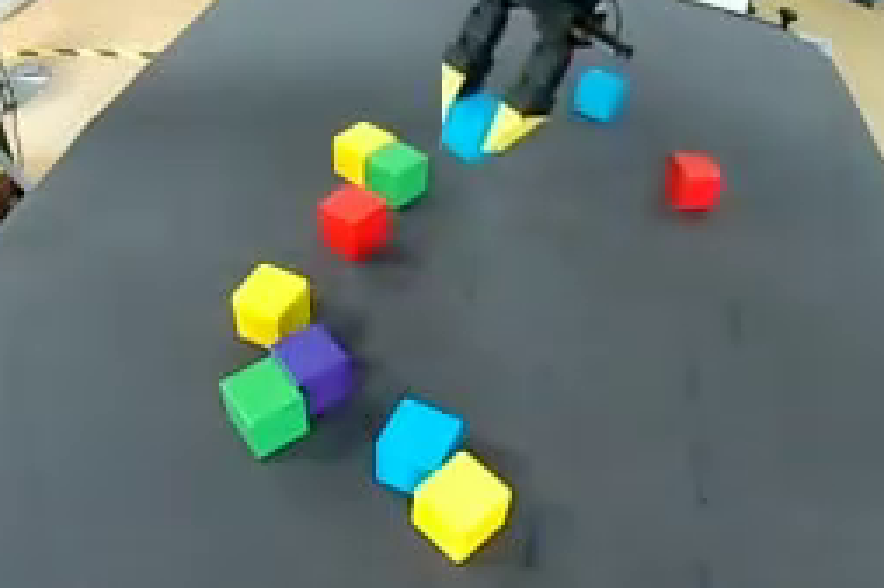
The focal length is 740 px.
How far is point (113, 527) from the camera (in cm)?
30.5
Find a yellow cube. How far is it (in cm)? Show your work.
Position in the image: (464, 502)
Edges: (430, 536), (492, 475)
Size in the image = √((492 − 430)² + (536 − 475)²) = 87 px
Physical size ≈ 3.8 cm
Depth = focal length × physical size / size in the image = 740 × 3.8 / 87 = 32.3 cm
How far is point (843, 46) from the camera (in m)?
2.751
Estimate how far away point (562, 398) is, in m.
0.388
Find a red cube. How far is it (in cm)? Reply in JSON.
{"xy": [356, 220], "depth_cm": 41.0}
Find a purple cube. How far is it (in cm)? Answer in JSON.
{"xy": [311, 353], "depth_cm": 34.4}
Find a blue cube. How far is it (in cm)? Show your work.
Position in the image: (419, 440)
Edges: (395, 489), (436, 408)
Size in the image = √((436 − 395)² + (489 − 408)²) = 91 px
Physical size ≈ 4.1 cm
Depth = focal length × physical size / size in the image = 740 × 4.1 / 91 = 33.3 cm
